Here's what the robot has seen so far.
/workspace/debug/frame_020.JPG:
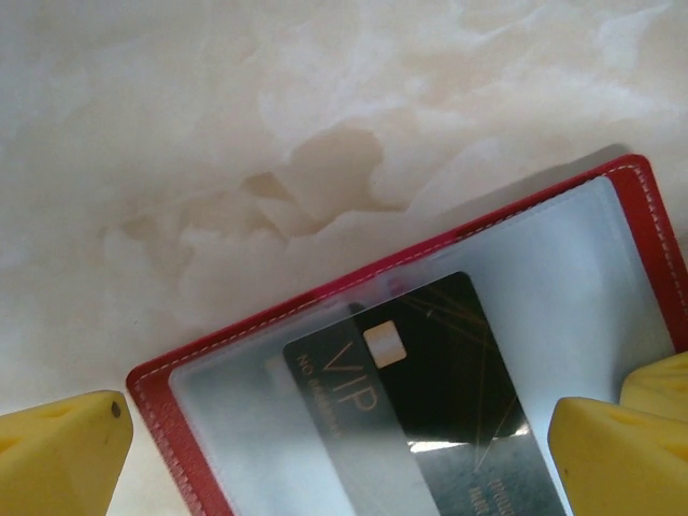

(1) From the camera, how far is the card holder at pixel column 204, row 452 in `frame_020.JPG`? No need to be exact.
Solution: roughly 123 millimetres
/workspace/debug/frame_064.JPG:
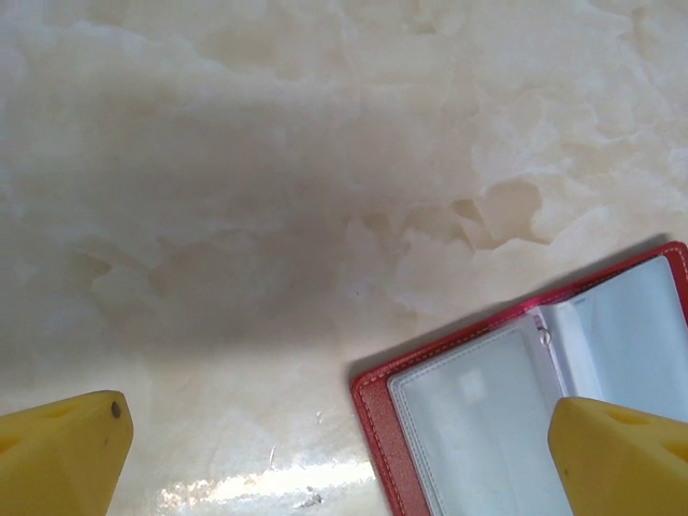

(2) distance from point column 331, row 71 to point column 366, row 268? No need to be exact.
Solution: roughly 71 millimetres
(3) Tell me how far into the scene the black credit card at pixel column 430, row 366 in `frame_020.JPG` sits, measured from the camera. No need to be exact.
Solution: roughly 118 millimetres
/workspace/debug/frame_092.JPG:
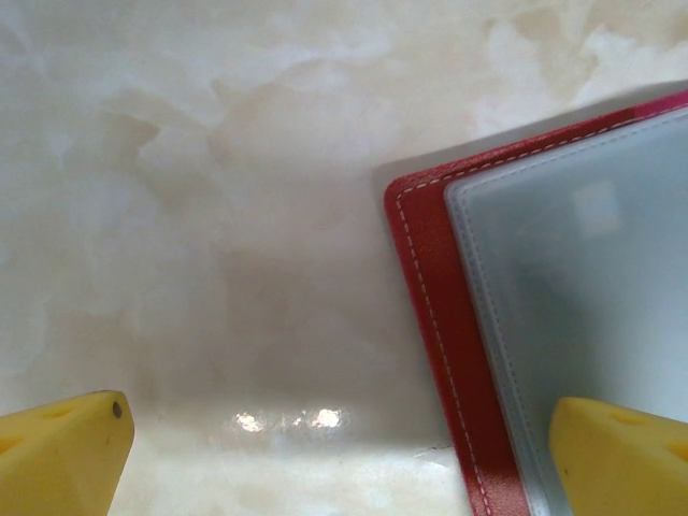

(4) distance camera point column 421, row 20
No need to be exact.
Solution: roughly 94 millimetres
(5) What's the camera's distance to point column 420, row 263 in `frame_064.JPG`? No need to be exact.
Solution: roughly 158 millimetres
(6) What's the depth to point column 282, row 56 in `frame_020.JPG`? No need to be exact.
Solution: roughly 116 millimetres
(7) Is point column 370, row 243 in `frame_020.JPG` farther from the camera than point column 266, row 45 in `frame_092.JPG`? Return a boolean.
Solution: true
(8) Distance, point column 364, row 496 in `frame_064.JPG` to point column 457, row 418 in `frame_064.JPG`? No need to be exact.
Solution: roughly 44 millimetres
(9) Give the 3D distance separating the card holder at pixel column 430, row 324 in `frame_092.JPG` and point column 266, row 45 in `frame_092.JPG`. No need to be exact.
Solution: roughly 75 millimetres
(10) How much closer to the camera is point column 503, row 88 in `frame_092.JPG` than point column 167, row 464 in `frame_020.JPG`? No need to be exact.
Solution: 26 millimetres
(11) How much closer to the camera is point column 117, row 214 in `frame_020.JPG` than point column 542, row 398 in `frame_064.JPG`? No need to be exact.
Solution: 45 millimetres
